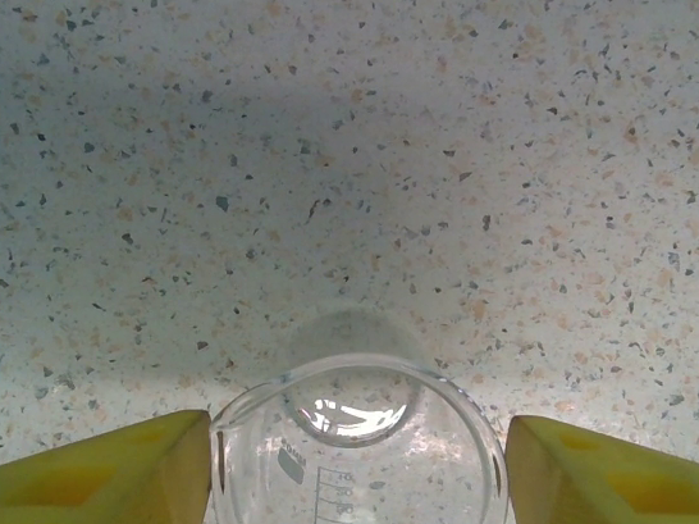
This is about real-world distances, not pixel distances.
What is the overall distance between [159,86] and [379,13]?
62mm

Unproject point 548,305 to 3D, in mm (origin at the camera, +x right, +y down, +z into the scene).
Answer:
(56, 12, 140)

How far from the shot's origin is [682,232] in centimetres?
13.9

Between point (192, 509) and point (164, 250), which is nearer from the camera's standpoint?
point (192, 509)

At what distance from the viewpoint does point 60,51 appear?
13.1cm

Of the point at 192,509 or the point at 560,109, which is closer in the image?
the point at 192,509

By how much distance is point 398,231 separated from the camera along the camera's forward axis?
0.138 metres

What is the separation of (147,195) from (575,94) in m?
0.120

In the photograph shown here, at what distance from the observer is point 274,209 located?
0.448 ft

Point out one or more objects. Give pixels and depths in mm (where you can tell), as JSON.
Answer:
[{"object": "table", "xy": [352, 144], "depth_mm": 135}, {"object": "beaker", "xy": [359, 496]}]

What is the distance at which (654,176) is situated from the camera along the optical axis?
0.453 feet

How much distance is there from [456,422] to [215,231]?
0.283 feet

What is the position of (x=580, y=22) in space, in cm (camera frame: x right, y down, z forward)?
(6.3, -6.5, 13.4)

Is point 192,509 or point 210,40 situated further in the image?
point 210,40

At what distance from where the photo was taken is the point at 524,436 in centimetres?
8.3

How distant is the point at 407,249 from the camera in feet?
0.453

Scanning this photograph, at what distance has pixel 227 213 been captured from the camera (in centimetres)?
13.6
